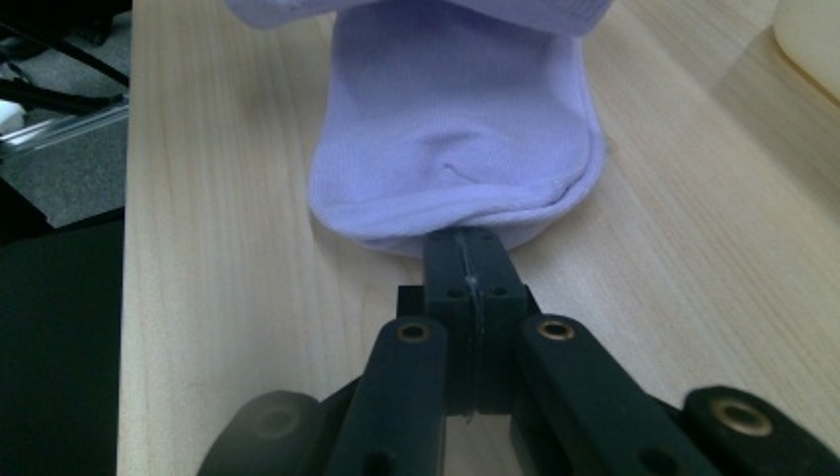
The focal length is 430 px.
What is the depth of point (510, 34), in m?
0.136
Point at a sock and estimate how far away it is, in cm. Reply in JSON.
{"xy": [462, 143], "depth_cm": 11.0}
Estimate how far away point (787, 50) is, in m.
0.134
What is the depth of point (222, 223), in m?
0.134
